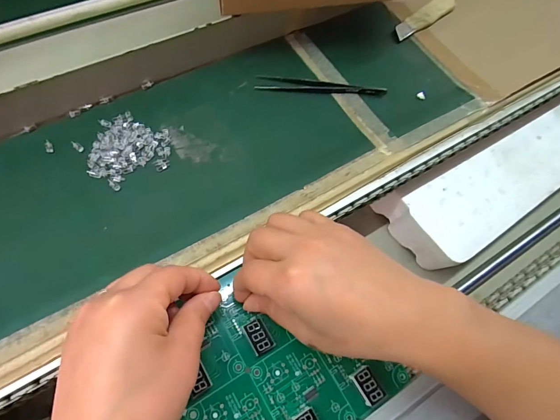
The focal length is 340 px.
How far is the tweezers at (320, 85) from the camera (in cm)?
35.7
